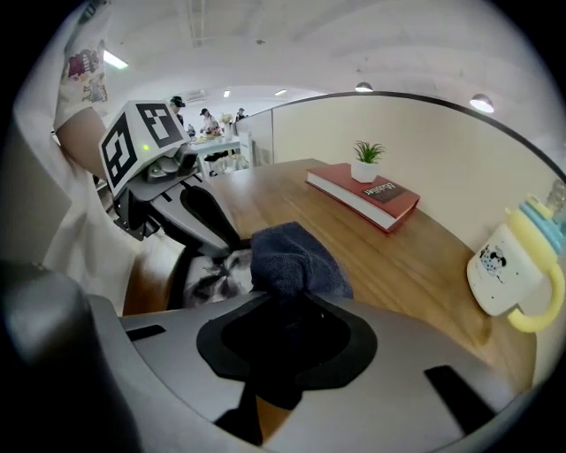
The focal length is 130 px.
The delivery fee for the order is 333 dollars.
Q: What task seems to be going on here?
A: Handling a dark piece of fabric
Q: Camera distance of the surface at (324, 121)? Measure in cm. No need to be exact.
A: approx. 44 centimeters
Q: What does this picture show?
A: A wide-angle view from a gripper shows dark fabric held over a wooden table, with a small potted plant on a red book and a cream and yellow cup nearby.
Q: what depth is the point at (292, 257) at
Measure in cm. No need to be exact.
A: approx. 11 centimeters
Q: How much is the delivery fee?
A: The delivery fee is 333 dollars.
